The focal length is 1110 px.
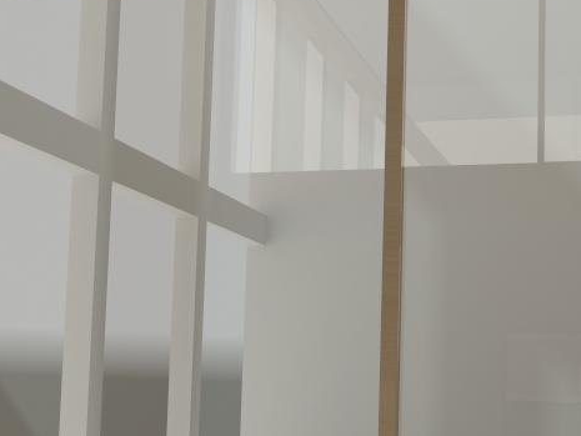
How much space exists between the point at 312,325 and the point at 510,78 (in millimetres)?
912

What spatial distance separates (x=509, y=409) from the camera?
3044mm

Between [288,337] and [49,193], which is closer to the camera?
[288,337]

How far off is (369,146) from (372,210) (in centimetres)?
19

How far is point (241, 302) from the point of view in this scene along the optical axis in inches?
132

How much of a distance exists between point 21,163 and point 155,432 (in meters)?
1.00

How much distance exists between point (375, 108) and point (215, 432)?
108 cm

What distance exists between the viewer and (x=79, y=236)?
11.6ft

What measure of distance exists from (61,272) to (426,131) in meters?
1.24

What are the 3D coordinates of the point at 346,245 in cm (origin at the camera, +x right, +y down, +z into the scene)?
(17, 8, 328)

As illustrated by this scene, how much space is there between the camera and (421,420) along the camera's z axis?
10.2 ft

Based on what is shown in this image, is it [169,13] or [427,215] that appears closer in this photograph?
[427,215]

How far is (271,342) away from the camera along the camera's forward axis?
10.8 ft

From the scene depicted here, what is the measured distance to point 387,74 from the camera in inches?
130

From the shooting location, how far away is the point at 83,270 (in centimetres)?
352

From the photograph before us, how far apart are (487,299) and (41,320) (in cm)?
142

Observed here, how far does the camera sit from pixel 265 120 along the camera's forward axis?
3420 millimetres

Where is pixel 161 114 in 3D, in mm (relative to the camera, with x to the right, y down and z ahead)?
(-407, -327, 3526)

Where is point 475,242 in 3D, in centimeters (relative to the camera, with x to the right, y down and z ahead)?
(52, 7, 314)

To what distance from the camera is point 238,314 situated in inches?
132
